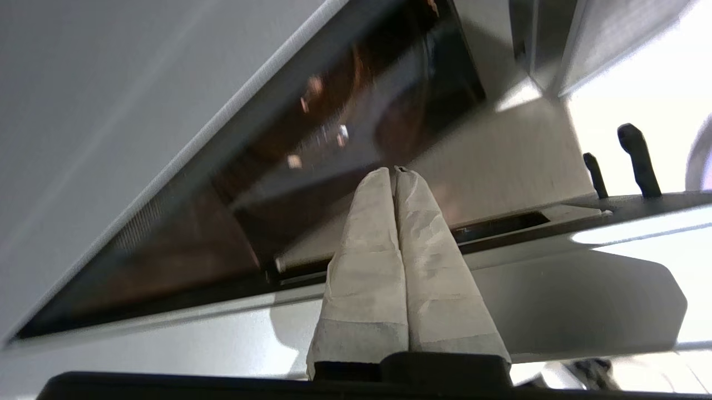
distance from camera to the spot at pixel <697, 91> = 280 millimetres.
